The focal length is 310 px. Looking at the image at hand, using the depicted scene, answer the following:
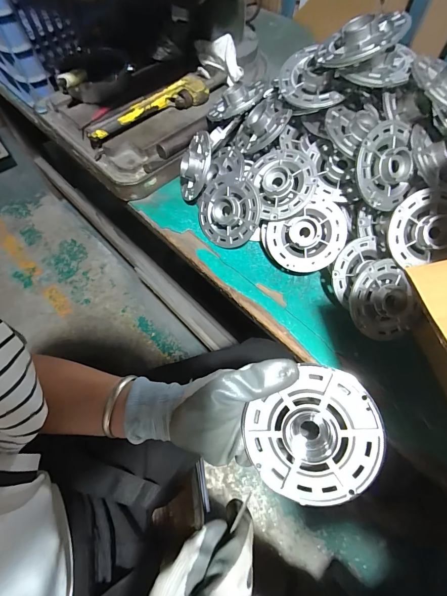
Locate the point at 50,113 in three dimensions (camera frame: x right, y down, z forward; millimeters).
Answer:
(-345, -368, 610)

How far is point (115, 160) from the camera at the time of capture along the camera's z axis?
0.541m

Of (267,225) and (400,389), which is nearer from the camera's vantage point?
(400,389)

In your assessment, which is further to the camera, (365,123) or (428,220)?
(365,123)

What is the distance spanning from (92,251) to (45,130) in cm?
77.3

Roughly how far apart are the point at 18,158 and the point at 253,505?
2003 mm

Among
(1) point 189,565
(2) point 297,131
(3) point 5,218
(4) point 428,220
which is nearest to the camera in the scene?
(1) point 189,565

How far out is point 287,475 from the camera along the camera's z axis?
0.835ft

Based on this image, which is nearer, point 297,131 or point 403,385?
point 403,385

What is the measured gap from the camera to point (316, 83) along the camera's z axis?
17.15 inches

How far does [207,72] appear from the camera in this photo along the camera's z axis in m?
0.604

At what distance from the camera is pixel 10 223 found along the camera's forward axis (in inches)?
56.42

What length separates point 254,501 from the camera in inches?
36.84

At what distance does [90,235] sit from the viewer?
4.511 feet

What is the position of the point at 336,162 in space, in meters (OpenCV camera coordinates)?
(0.167, -0.201, 0.452)

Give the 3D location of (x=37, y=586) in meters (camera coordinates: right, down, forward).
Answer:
(-0.143, 0.221, 0.235)

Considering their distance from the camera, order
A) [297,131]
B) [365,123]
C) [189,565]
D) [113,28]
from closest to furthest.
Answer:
[189,565] → [365,123] → [297,131] → [113,28]

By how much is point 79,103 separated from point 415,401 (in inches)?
29.57

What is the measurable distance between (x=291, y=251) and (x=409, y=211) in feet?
0.519

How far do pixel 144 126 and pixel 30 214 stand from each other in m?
1.201

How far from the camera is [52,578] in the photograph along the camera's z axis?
0.253m

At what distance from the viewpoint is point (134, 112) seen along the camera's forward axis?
54.5 cm

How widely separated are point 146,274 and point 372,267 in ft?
2.543
